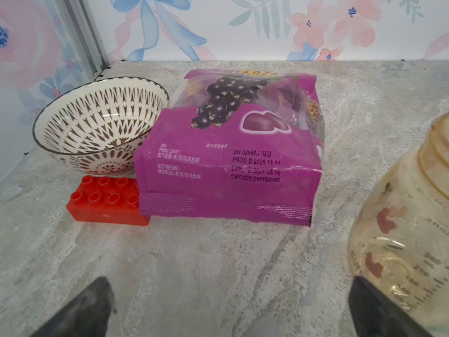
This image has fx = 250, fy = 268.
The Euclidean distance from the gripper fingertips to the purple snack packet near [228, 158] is 8.3 cm.
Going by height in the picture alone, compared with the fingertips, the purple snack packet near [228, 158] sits higher.
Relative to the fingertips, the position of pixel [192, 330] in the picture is lower.
